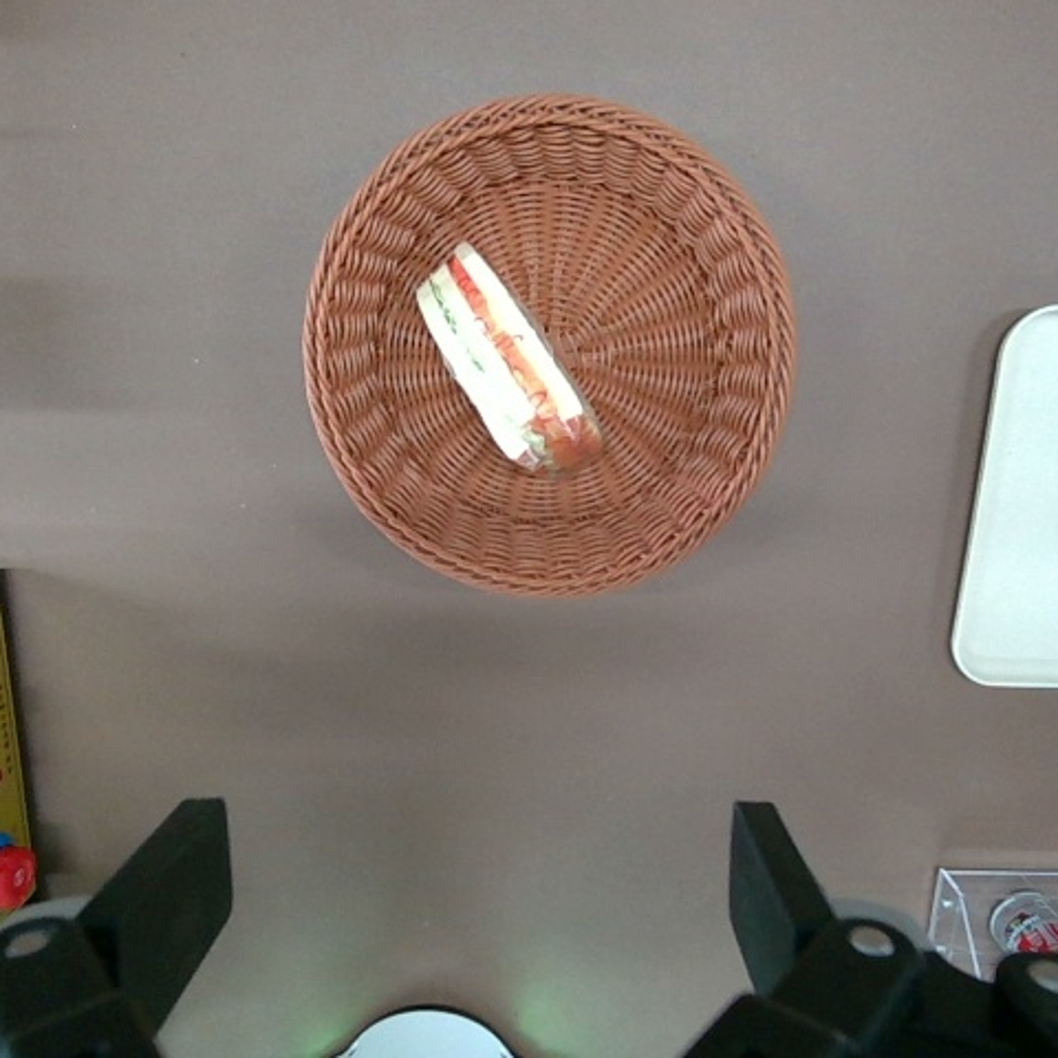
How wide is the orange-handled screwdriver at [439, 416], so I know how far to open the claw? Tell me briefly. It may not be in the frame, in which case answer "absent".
absent
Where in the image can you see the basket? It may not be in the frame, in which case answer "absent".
[721, 441]
